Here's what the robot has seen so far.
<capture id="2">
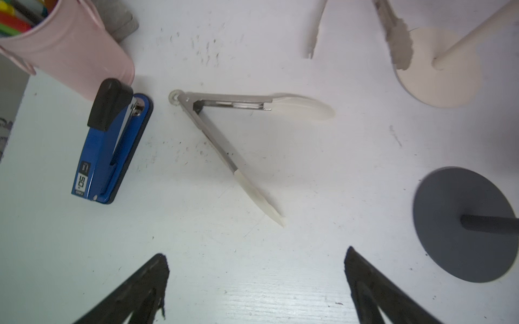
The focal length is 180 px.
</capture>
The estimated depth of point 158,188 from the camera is 25.5 centimeters.
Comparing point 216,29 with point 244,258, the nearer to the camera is point 244,258.
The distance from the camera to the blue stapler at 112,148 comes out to 23.4 centimeters.
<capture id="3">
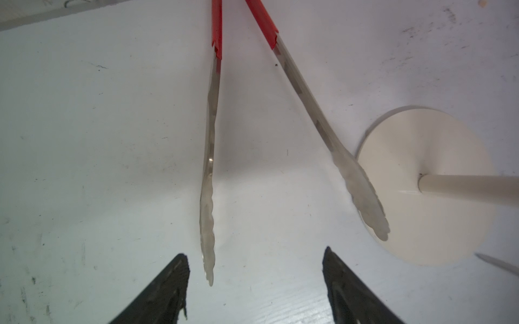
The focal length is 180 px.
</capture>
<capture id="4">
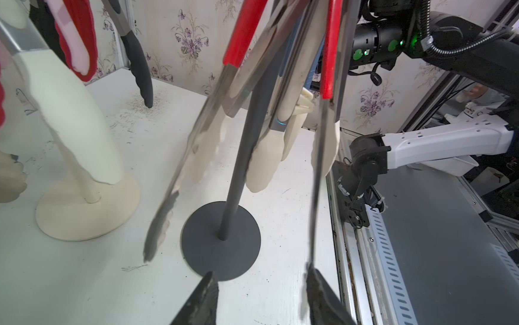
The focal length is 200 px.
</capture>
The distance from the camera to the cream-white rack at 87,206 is 33.7 centimeters.
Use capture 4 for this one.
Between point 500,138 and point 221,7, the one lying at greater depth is point 221,7.
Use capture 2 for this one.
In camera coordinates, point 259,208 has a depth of 23.9 centimeters.
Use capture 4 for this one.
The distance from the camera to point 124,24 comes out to 22.6 centimeters.
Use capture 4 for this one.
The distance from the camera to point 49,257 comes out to 28.1 centimeters.
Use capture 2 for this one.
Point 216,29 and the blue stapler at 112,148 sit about 23.8 centimeters from each other.
